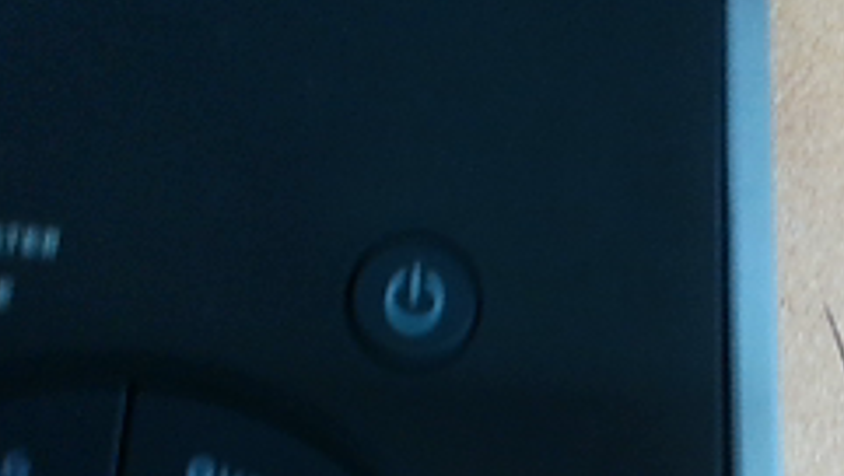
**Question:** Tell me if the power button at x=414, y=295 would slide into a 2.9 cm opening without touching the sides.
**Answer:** Yes

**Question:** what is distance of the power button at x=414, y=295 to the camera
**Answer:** I'd estimate 10.0 cm.

